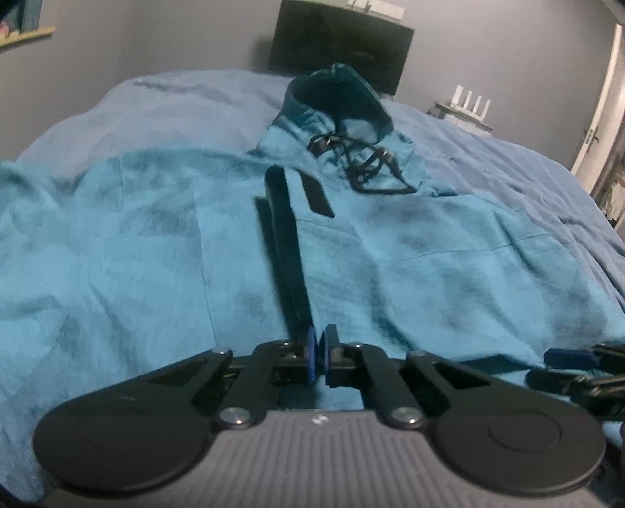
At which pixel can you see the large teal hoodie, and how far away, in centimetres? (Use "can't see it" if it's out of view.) 391,250, 27 cm
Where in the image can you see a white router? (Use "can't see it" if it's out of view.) 468,111
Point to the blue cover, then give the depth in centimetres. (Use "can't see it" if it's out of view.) 508,164, 75 cm
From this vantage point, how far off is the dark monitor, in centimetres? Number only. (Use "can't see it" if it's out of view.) 139
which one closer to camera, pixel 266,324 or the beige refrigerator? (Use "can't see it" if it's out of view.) can't see it
